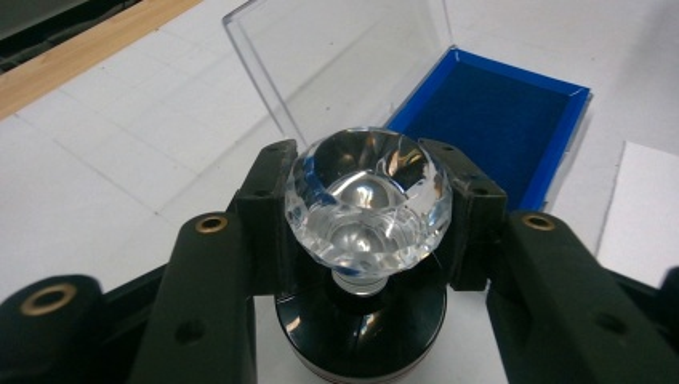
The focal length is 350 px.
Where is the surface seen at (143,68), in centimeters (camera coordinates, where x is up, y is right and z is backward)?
(9.3, -14.7, -25.9)

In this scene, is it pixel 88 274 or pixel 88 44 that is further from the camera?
pixel 88 44

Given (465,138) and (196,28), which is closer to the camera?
(465,138)

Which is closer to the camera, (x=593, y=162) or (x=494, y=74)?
(x=593, y=162)

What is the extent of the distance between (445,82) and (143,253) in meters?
0.187

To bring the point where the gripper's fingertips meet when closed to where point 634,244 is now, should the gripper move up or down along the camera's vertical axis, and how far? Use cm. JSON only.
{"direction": "down", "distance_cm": 2.8}

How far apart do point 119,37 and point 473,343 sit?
1.205 feet

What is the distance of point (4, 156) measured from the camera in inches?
8.36

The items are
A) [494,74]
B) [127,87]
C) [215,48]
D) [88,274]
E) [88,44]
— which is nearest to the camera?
[88,274]

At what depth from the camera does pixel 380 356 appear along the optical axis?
0.098m

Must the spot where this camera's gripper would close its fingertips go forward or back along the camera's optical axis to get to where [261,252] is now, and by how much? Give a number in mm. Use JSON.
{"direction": "back", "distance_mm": 27}

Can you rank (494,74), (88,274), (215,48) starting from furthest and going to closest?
(215,48)
(494,74)
(88,274)

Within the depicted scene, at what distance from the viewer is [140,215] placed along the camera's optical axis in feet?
0.593

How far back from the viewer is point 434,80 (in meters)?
0.203

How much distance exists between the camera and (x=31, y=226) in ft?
0.591

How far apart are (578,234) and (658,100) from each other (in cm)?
11.9

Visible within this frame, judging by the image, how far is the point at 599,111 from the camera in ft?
0.670

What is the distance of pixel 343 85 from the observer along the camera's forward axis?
0.754ft

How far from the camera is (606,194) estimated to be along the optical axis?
17.1cm

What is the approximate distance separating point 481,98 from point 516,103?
1.9 centimetres

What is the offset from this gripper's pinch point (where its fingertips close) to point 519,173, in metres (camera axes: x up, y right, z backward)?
(0.004, 0.080, -0.056)

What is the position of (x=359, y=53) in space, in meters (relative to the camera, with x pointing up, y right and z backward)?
(0.100, 0.014, -0.250)

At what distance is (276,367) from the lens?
13.5 cm

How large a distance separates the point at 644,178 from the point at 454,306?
0.408 feet

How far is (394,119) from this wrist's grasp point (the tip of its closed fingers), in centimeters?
9.0

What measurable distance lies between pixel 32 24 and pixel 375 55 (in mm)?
1570

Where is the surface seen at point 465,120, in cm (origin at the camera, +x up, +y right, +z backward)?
(3.8, 6.7, -18.6)
